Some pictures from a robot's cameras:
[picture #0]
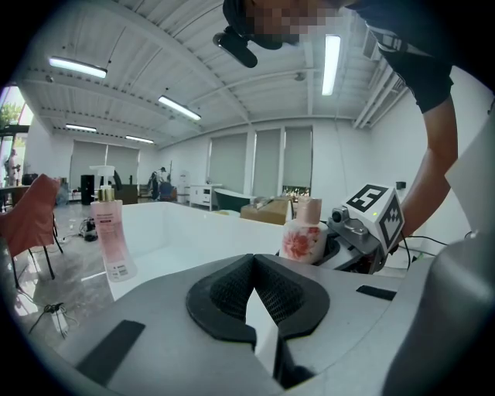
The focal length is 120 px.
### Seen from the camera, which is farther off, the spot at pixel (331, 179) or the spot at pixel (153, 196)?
spot at pixel (153, 196)

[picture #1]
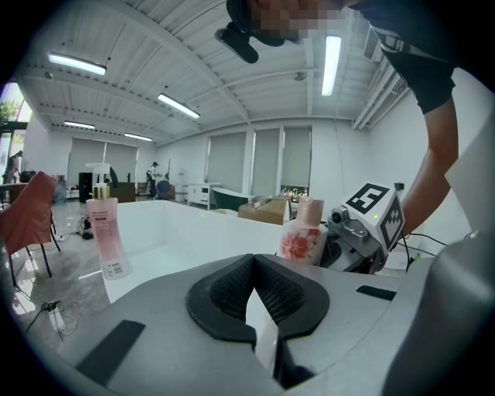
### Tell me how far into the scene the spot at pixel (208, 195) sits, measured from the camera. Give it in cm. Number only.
355

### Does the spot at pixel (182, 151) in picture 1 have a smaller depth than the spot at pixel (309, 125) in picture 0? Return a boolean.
False

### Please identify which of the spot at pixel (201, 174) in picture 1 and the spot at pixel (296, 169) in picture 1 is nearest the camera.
spot at pixel (296, 169) in picture 1

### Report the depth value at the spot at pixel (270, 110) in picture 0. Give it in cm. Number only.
305

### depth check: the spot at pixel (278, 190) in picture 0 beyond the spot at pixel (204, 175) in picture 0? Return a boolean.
False

